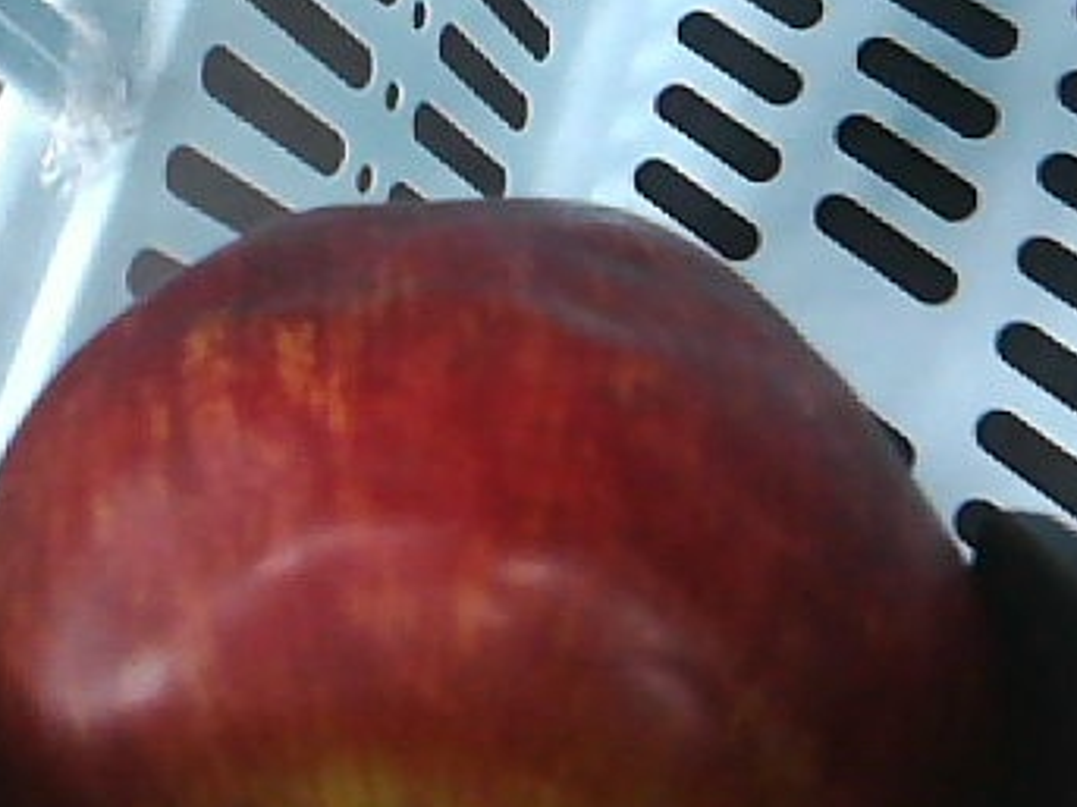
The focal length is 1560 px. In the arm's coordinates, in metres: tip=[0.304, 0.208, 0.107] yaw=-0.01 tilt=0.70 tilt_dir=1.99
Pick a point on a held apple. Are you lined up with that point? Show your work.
Held apple: pixel (469, 620)
Spot straight below the gripper: (484, 639)
Gap right in the picture ≈ 0.005 m
Gap up in the picture ≈ 0.001 m
Picture right, in the arm's axes = (cos(yaw), sin(yaw)) = (cos(-0.01), sin(-0.01)) = (1.000, -0.010)
Picture up, in the arm's axes = (-sin(yaw), cos(yaw)) = (0.010, 1.000)
Move = gap right * picture right + gap up * picture up = 0.005 * (1.000, -0.010) + 0.001 * (0.010, 1.000) = (0.005, 0.001) m
Target = tip + move = (0.304, 0.208) + (0.005, 0.001) = (0.309, 0.209) m
Length of the move = sqrt(0.005^2 + 0.001^2) = 0.005 m
Lined up (within 0.02 m)? 0.005 < 0.02, so yes
